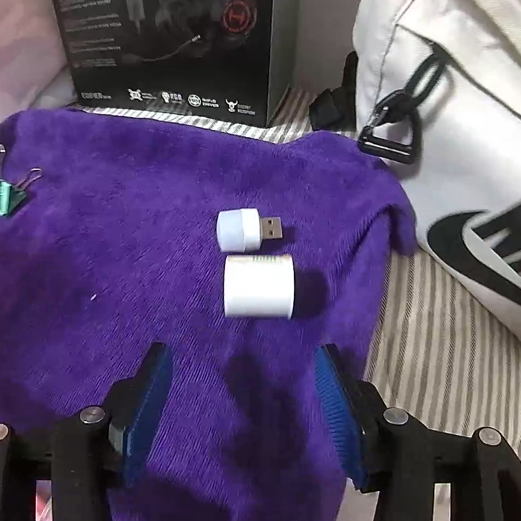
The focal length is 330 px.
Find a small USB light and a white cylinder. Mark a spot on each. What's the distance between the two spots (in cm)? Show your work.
Small USB light: pixel (248, 229), depth ≈ 17.4 cm
White cylinder: pixel (259, 286), depth ≈ 15.0 cm
Difference across the image ≈ 2.9 cm
Depth difference = 17.4 - 15.0 = 2.4 cm
Distance = sqrt(difference across the image^2 + depth difference^2) = sqrt(2.9^2 + 2.4^2) = 3.8 cm
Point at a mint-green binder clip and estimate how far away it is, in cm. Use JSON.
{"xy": [5, 193], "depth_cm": 20.2}
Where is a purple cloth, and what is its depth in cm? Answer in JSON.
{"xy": [107, 277], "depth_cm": 18.0}
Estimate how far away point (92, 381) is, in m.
0.15
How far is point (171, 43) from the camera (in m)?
0.22
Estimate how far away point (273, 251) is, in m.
0.19
